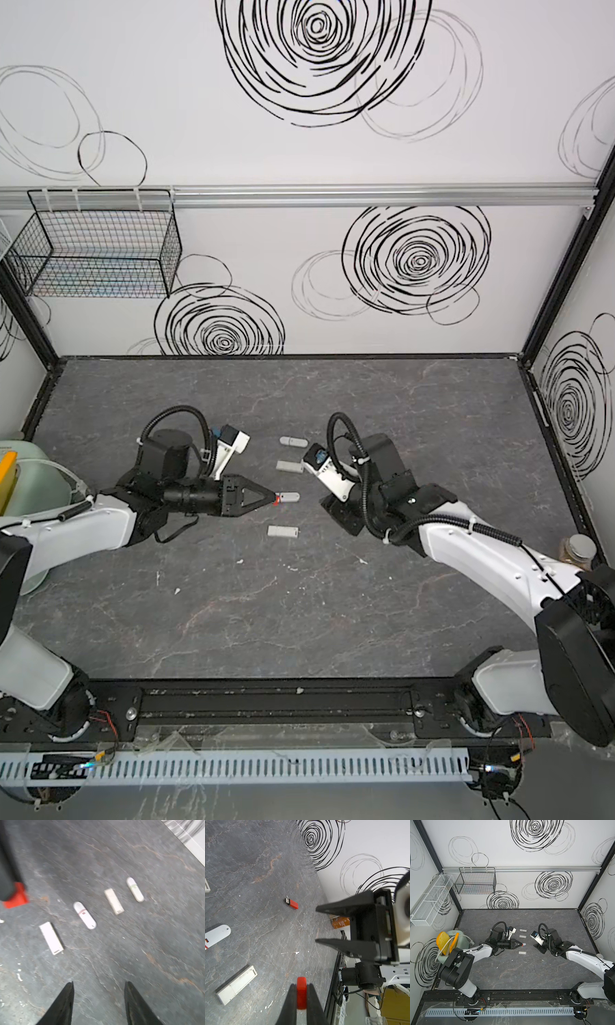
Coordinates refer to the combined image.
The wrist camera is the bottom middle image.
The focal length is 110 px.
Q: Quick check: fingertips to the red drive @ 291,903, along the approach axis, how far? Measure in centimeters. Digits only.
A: 25.4
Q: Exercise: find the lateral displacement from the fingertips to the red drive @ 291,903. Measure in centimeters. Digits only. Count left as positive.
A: 2.6
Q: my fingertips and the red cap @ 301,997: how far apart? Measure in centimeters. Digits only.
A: 0.9
